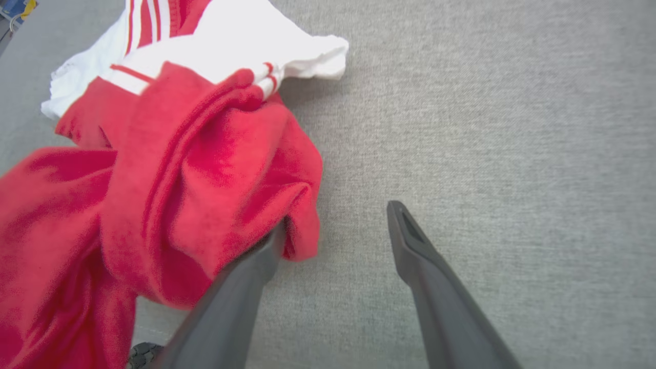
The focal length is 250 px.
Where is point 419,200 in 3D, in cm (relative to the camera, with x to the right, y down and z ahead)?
(4.5, 0.8, 12.2)

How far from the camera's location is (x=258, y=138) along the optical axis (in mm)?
88

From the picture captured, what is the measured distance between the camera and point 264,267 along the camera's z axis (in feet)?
0.269

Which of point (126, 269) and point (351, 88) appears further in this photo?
point (351, 88)

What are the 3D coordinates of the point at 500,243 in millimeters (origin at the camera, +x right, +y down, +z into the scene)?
(77, 27, 110)

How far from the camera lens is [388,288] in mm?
119

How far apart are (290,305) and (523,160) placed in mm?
134

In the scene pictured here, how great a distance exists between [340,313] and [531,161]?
11.5 centimetres

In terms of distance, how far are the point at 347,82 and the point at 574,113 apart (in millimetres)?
112

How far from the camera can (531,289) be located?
4.06 inches

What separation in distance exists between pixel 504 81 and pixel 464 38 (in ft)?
0.108

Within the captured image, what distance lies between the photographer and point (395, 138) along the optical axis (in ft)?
0.432

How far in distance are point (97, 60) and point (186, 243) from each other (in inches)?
10.58

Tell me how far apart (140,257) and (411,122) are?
0.423 ft

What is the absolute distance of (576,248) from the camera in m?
0.101

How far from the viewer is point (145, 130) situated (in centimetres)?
8.0

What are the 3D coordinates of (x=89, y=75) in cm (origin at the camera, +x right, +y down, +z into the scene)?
(-22.3, -10.2, 22.7)

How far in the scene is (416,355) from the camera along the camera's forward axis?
11.0 cm

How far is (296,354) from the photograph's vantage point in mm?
128

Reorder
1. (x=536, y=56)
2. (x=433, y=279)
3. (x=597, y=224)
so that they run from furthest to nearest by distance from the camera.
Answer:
(x=536, y=56) > (x=597, y=224) > (x=433, y=279)

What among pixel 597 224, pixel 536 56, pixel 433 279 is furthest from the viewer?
pixel 536 56

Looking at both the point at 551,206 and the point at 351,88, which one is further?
the point at 351,88
